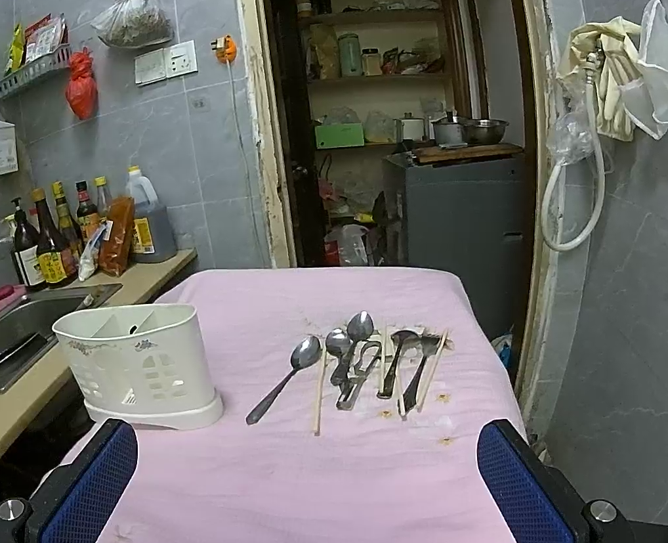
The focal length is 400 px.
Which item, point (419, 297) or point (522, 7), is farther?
point (522, 7)

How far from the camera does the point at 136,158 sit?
3.151ft

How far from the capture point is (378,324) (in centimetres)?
60.0

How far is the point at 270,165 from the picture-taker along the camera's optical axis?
0.97 metres

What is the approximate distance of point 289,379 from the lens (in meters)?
0.48

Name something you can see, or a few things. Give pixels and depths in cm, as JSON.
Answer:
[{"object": "pink-clothed bench", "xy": [301, 522], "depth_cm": 27.7}, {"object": "white slotted plastic utensil holder", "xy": [144, 368], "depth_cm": 37.1}]

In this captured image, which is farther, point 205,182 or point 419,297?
point 205,182

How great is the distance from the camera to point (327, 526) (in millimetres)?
273

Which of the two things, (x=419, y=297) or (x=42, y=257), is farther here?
(x=42, y=257)

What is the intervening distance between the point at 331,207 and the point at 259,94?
1.18 m

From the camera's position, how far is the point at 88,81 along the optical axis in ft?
2.74

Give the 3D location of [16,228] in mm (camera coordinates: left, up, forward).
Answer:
(849, 140, 837)

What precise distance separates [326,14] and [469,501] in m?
2.25

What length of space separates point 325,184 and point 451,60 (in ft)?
3.27

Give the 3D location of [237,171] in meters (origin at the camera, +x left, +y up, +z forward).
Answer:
(0.237, 0.252, 0.968)

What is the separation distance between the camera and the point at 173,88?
0.89m

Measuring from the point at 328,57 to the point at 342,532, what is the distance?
87.02 inches

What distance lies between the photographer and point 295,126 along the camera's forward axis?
1752mm
